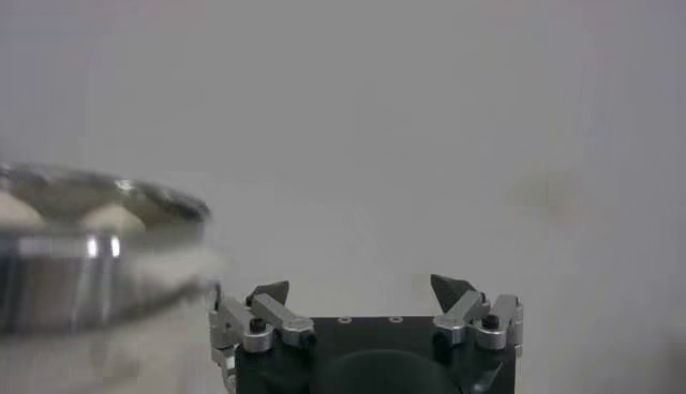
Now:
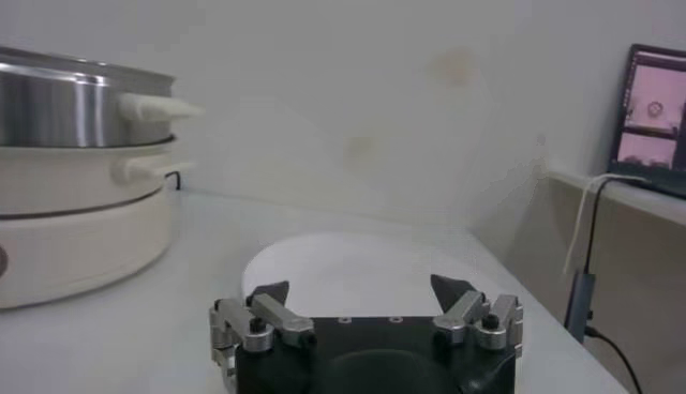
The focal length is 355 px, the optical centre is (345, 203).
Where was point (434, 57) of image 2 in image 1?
[527, 185]
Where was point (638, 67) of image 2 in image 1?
out of view
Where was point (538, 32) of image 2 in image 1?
[671, 164]
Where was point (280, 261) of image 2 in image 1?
out of view
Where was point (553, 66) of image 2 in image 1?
out of view
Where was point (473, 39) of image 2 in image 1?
[578, 167]
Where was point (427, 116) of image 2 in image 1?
[515, 254]
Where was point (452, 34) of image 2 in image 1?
[551, 161]
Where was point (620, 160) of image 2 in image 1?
out of view
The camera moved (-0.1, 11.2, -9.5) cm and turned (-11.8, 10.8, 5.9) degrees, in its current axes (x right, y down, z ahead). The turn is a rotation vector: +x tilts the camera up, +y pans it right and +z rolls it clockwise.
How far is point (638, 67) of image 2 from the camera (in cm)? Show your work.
Match in image 1: out of view, so can't triangulate
Depth ~ 68.6 cm
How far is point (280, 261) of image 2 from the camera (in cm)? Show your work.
Match in image 1: out of view, so can't triangulate
Depth ~ 44.0 cm
